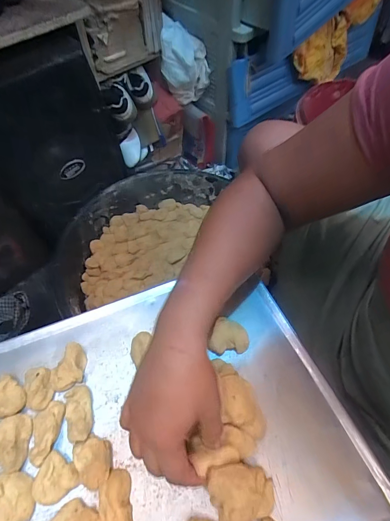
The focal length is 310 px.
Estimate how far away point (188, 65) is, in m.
0.807
